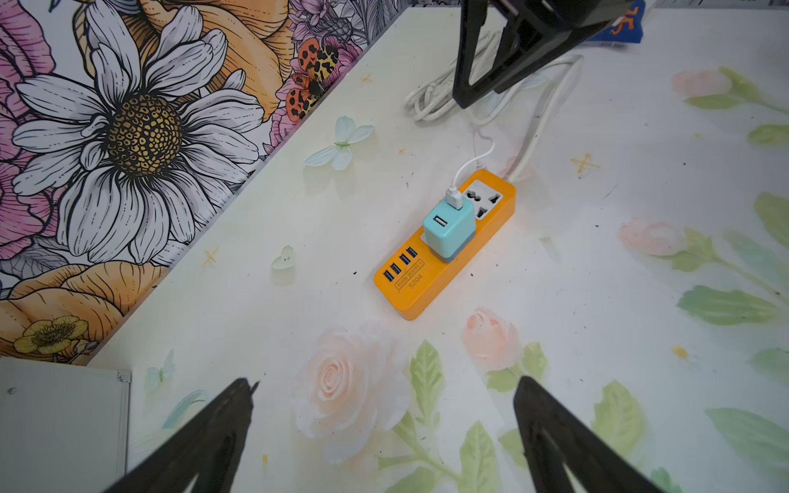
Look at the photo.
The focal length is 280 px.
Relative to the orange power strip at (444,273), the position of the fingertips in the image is lower.
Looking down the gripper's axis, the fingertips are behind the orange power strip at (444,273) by 15.5 cm.
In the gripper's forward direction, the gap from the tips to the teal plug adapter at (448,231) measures 13.7 cm.
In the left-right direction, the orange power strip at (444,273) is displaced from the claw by 5.4 cm right.
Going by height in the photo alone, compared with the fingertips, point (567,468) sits lower.
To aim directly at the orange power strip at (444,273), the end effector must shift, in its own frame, down.
